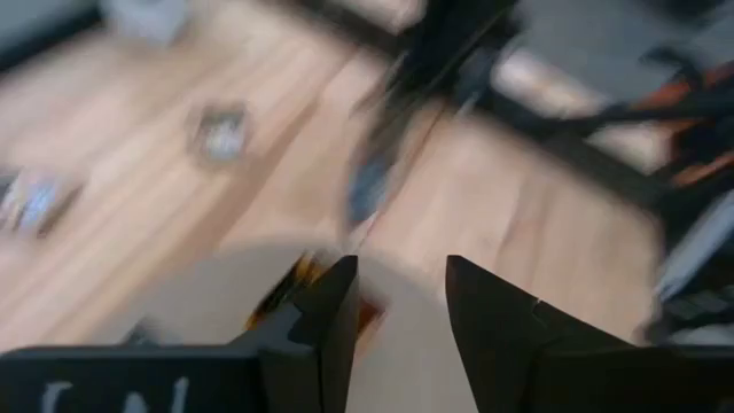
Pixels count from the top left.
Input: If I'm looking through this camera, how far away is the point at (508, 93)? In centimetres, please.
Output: 51.8 cm from the camera.
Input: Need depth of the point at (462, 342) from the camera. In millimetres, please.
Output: Maybe 91 mm.
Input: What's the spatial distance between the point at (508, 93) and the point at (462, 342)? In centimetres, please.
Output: I get 50.0 cm.
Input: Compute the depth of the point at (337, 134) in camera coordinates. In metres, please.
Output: Depth: 0.438 m.
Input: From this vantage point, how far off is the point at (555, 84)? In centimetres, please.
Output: Close to 59.3 cm.
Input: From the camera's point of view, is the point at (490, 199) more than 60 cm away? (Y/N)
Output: N.
